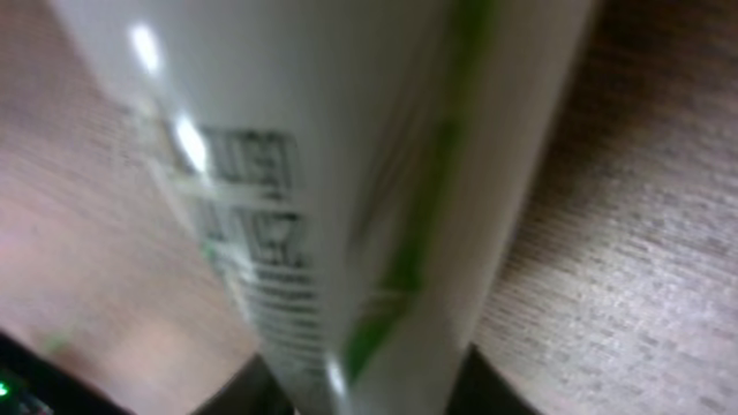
the depth at the point at 663,223? 2.5 in
Guess how far the point at 76,66 is from the lens. 4.2 in
What depth would a depth sensor at the camera report for the point at 617,204? 2.6 in
distance camera the point at 20,246 8.8 in
